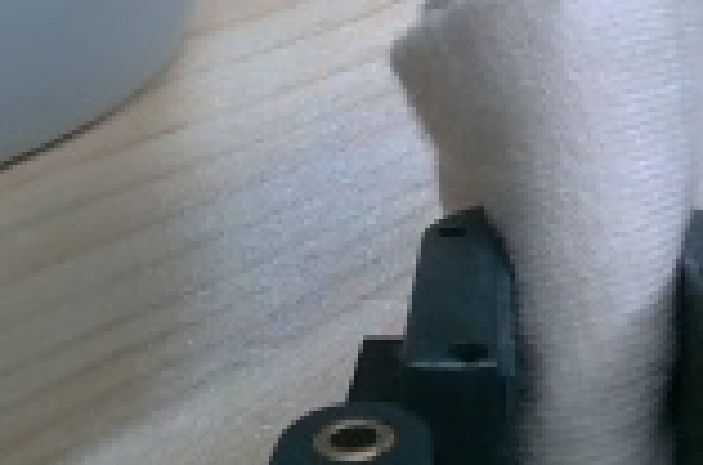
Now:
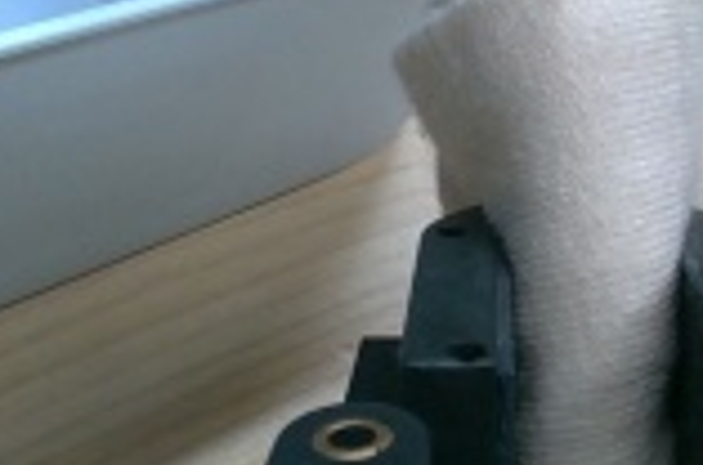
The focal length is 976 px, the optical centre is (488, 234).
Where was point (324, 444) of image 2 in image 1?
on the gripper
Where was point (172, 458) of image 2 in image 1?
out of view
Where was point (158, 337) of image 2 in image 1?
out of view
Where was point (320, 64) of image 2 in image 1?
out of view
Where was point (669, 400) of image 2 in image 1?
on the gripper
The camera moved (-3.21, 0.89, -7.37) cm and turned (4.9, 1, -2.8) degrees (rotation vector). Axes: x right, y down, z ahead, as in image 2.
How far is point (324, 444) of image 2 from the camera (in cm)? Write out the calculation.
In image 1: it moves with the camera, so can't triangulate
Depth: about 7.0 cm
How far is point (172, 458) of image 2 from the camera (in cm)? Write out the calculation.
In image 1: out of view, so can't triangulate
Depth: about 17.4 cm
